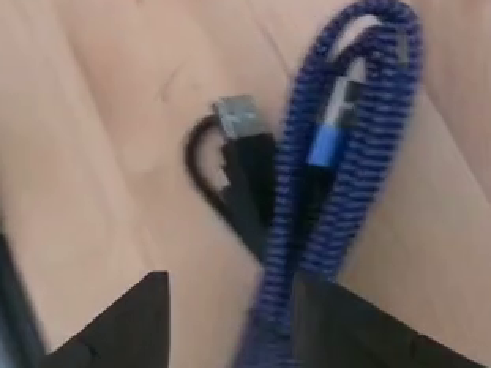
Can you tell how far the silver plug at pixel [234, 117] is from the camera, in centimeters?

Approx. 14.5 centimeters

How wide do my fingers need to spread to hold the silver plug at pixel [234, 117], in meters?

Approx. 0.012 meters

